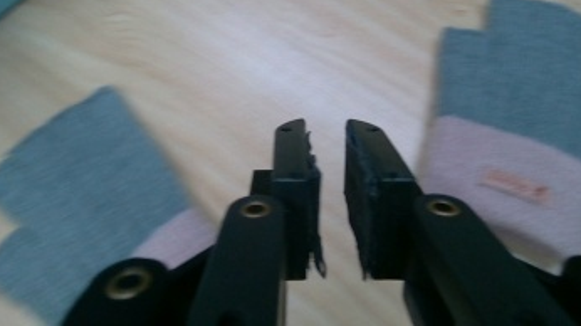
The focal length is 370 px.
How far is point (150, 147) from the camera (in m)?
0.216
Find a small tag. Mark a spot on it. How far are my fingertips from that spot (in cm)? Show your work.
Where the fingertips would meet: pixel (323, 145), depth ≈ 11.2 cm
Small tag: pixel (499, 178), depth ≈ 19.9 cm
Forward = object depth − fingertip depth = 19.9 − 11.2 = 8.7 cm
Right of the fingertips ≈ 10.3 cm
Down from the fingertips ≈ 2.4 cm
Distance = √(forward² + right² + down²) = √(8.7² + 10.3² + 2.4²) = 13.7 cm
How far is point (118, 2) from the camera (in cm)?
26.3
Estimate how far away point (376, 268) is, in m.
0.078
